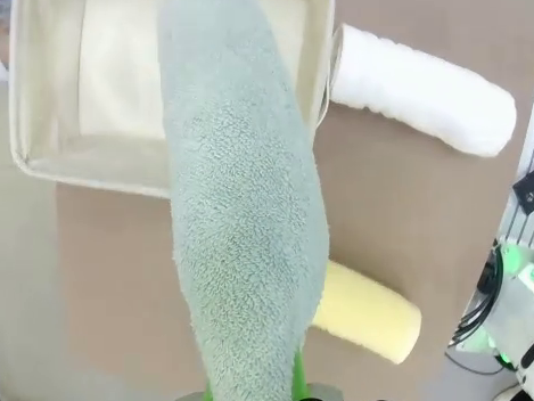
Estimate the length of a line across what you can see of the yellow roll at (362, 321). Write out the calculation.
Actual span ≈ 7.9 cm
Endpoints: (352, 342), (381, 285)
Span in pixels = √((381 - 352)² + (342 - 285)²) = 64 px
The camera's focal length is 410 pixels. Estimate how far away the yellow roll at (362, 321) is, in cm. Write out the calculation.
Depth = focal length × actual span / span in pixels = 410 × 7.9 / 64 = 50.6 cm
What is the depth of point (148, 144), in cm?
46.7
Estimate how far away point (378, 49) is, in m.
0.34
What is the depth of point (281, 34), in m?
0.40
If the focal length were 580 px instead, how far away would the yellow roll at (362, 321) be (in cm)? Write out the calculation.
Depth = focal length × actual span / span in pixels = 580 × 7.9 / 64 = 71.6 cm
